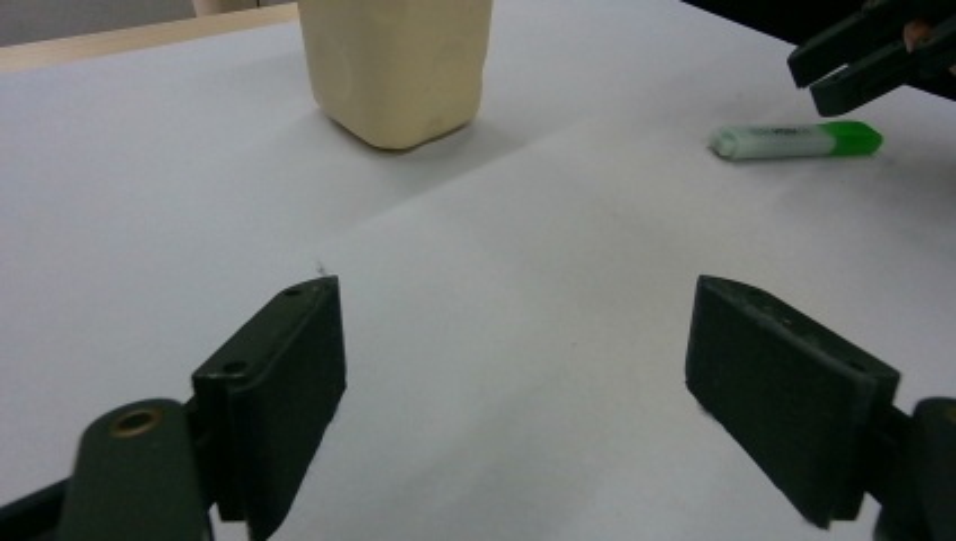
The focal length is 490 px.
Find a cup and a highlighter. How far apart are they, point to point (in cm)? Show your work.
Cup: pixel (395, 59), depth ≈ 23.5 cm
Highlighter: pixel (797, 140), depth ≈ 31.7 cm
Difference in the image plane ≈ 24.9 cm
Depth difference = 31.7 - 23.5 = 8.2 cm
Distance = √(difference in the image plane² + depth difference²) = √(24.9² + 8.2²) = 26.2 cm
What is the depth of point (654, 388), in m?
0.191
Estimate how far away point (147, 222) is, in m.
0.226
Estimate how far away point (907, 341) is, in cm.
22.2
